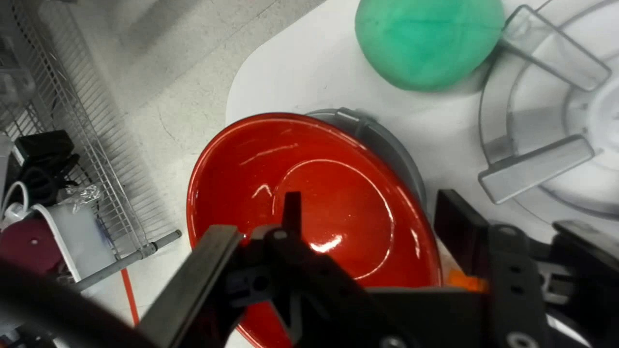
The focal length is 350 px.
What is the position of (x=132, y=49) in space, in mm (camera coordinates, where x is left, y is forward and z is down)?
(490, 981, -347)

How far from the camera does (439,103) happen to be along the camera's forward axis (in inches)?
8.71

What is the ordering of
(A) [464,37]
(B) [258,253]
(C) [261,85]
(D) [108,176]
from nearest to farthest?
(B) [258,253], (A) [464,37], (C) [261,85], (D) [108,176]

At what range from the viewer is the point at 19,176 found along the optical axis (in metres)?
0.927

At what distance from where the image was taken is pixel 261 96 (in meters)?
0.281

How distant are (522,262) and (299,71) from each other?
0.206 m

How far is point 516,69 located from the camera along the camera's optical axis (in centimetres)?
19.0

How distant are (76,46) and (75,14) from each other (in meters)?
0.092

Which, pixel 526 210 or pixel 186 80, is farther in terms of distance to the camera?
pixel 186 80

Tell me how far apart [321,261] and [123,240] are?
114.2 centimetres

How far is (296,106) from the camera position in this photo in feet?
0.883

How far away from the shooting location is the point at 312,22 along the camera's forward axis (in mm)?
246

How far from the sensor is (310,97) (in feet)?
0.859

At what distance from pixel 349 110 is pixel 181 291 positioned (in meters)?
0.187

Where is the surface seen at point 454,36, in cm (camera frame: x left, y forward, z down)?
(-6.6, 16.2, -6.3)

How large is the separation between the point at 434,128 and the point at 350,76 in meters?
0.066

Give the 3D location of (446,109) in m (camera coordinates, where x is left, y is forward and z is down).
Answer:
(-0.085, 0.220, -0.040)

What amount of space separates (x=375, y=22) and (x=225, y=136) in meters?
0.106

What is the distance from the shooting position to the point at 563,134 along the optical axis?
18.6cm

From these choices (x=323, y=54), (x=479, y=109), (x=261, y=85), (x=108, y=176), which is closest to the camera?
(x=479, y=109)

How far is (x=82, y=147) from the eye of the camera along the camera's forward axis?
114.0 cm

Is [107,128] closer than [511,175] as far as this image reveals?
No

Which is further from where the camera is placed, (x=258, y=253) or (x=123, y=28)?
(x=123, y=28)
